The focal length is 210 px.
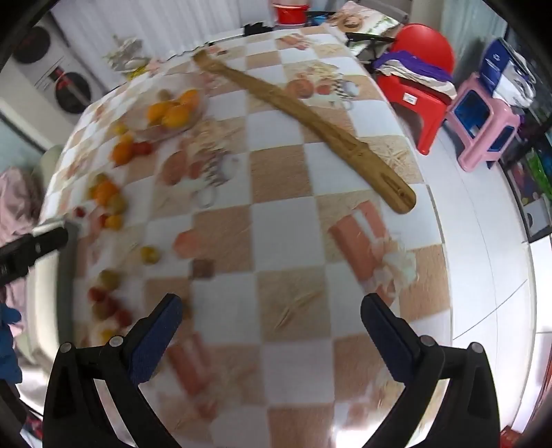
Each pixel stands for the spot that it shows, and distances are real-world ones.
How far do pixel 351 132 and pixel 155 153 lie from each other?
258mm

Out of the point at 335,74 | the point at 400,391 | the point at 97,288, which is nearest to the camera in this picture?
the point at 400,391

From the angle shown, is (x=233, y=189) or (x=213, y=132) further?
(x=213, y=132)

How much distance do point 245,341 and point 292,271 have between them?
0.076 metres

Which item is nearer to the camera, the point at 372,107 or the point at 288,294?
the point at 288,294

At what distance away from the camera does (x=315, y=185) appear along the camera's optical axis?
7.93 inches

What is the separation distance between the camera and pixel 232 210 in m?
0.207

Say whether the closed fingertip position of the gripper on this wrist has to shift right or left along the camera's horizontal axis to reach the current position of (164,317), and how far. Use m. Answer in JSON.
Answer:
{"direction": "left", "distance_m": 0.051}

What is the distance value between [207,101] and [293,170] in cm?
17.2

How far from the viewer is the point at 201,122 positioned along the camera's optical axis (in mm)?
253

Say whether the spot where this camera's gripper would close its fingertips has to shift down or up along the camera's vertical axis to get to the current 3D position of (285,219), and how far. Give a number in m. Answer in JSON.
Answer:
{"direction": "up", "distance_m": 0.051}

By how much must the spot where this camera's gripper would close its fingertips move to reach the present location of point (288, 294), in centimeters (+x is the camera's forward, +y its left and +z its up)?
(4.8, -1.4, -1.4)

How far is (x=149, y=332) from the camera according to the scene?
0.071 meters

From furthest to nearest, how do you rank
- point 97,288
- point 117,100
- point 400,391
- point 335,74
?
point 117,100 → point 335,74 → point 97,288 → point 400,391

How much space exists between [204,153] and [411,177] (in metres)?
0.237

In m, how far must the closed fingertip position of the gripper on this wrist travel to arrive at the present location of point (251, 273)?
0.061

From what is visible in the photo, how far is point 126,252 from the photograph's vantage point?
21.4 centimetres

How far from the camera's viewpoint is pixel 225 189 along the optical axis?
215mm

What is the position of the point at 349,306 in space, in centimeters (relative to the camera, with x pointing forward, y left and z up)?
(16.5, -6.7, -6.1)

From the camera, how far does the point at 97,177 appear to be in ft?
0.772

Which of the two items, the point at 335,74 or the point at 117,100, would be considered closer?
the point at 335,74

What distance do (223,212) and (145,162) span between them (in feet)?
0.519

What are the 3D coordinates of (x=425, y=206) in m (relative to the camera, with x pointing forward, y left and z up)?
(0.173, -0.157, 0.029)

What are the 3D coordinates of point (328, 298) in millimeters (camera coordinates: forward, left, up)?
(171, -49, -54)

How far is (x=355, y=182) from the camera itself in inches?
7.68

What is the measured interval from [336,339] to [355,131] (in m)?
0.217

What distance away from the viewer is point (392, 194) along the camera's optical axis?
0.174m
